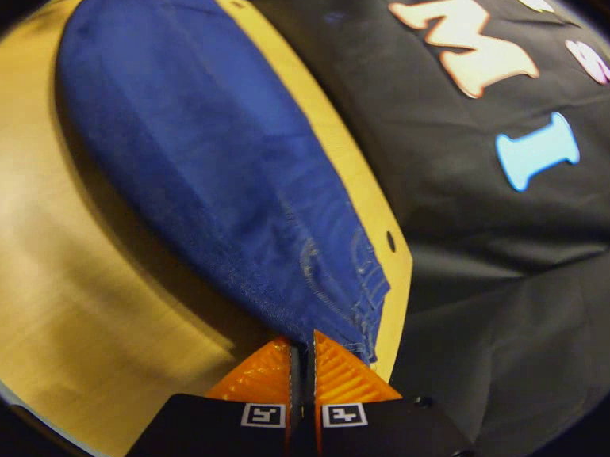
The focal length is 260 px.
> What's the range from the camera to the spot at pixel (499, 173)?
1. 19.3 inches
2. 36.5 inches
1. 19.3 inches
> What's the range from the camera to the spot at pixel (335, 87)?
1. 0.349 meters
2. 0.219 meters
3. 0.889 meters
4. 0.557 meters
4. 0.557 meters
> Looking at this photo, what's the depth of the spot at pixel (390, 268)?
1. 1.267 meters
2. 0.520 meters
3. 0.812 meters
2. 0.520 meters
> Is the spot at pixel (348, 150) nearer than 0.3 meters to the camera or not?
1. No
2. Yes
1. No
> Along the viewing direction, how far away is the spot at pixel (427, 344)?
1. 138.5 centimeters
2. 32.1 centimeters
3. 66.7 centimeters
3. 66.7 centimeters
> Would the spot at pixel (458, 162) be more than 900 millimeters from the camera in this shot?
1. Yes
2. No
2. No
